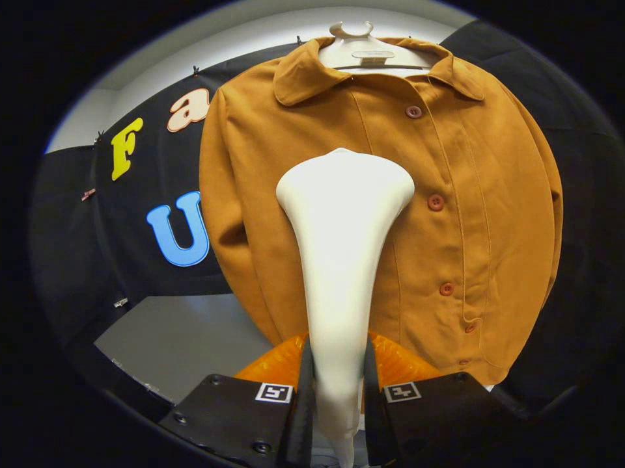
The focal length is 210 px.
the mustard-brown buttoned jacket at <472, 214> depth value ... 0.16 m
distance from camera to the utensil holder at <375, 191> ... not in the image
